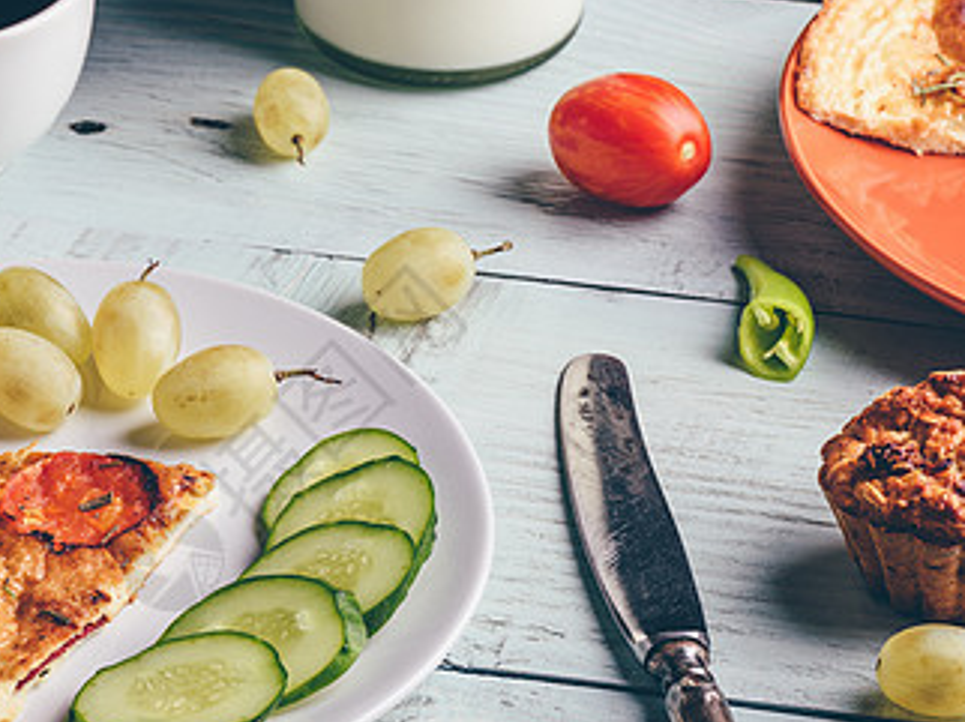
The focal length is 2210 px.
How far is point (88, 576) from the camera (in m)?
0.523
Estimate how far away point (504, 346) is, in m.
0.628
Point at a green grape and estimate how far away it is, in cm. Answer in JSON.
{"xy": [421, 274], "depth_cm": 62.1}
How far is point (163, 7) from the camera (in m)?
0.779
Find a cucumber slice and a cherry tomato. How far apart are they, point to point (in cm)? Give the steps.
Cucumber slice: pixel (178, 699), depth ≈ 48.3 cm
Cherry tomato: pixel (630, 139), depth ≈ 66.4 cm
Offset in the image plane ≈ 19.4 cm
Depth offset = 66.4 - 48.3 = 18.1 cm
Straight-line distance = √(offset in the image plane² + depth offset²) = √(19.4² + 18.1²) = 26.5 cm
